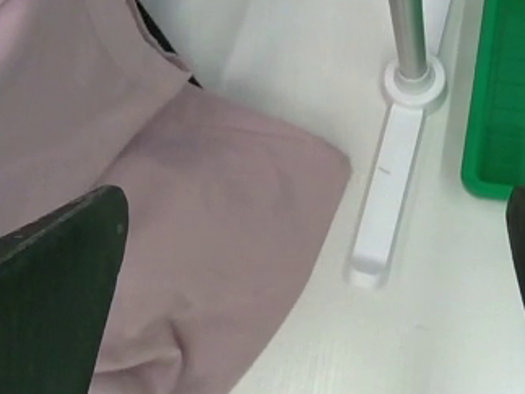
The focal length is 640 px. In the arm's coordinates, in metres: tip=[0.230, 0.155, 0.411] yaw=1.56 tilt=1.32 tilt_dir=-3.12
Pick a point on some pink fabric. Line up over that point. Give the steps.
Pink fabric: pixel (18, 90)
Going straight down, the gripper lands at: (384, 350)
Gap right in the picture ≈ -0.177 m
Gap up in the picture ≈ 0.107 m
Picture right, in the arm's axes = (cos(yaw), sin(yaw)) = (cos(1.56), sin(1.56)) = (0.011, 1.000)
Picture up, in the arm's axes = (-sin(yaw), cos(yaw)) = (-1.000, 0.011)
Move = gap right × picture right + gap up × picture up = -0.177 × (0.011, 1.000) + 0.107 × (-1.000, 0.011) = (-0.109, -0.176) m
Target = tip + move = (0.230, 0.155) + (-0.109, -0.176) = (0.121, -0.021) m
Distance to move = √((-0.109)² + (-0.176)²) = 0.207 m
Lined up to begin with (within 0.02 m)? 0.207 ≥ 0.02, so no
